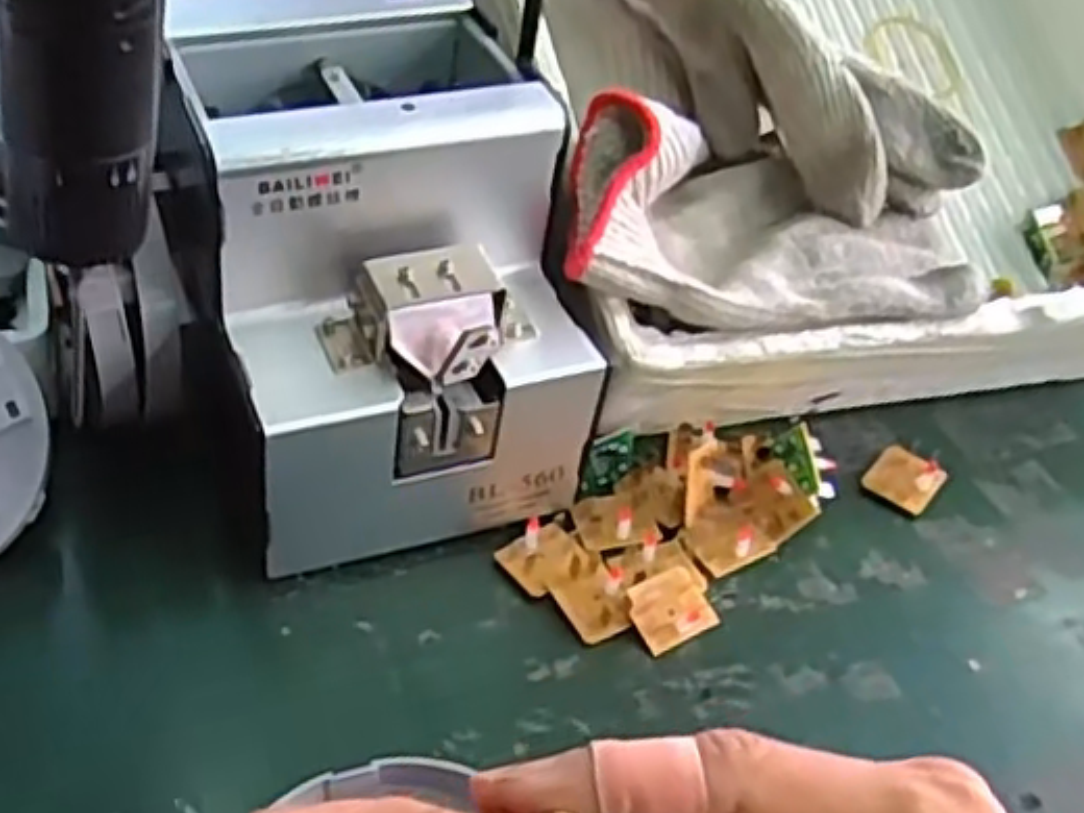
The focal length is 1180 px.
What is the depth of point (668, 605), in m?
0.415
